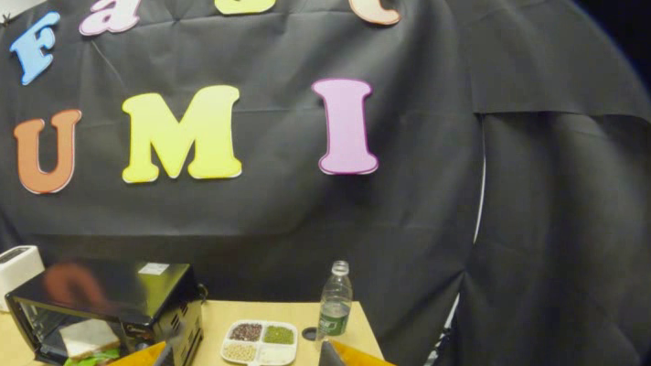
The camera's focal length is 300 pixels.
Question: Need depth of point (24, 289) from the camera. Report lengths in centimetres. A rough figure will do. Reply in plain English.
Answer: Somewhere near 29 centimetres.

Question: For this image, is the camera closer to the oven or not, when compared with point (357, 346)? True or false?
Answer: True.

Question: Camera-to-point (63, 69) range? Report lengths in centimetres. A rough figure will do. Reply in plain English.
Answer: Somewhere near 61 centimetres.

